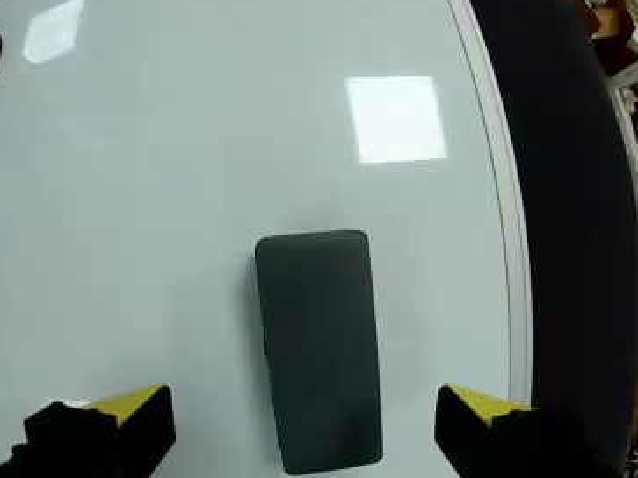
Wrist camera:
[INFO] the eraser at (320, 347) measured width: 1.8 inches
